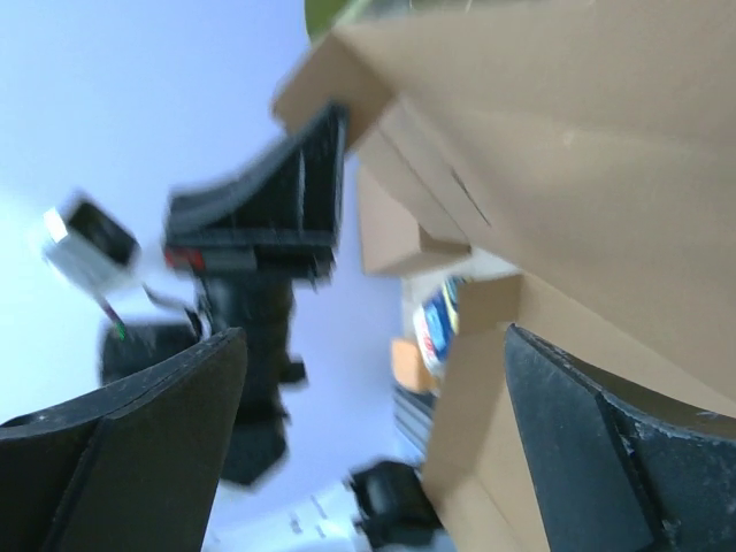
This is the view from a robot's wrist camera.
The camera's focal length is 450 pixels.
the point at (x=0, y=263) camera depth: 630 mm
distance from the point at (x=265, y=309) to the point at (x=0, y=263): 578 mm
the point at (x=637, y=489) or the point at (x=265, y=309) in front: The point at (x=637, y=489)
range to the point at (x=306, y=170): 264 mm
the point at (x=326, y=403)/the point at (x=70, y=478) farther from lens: The point at (x=326, y=403)
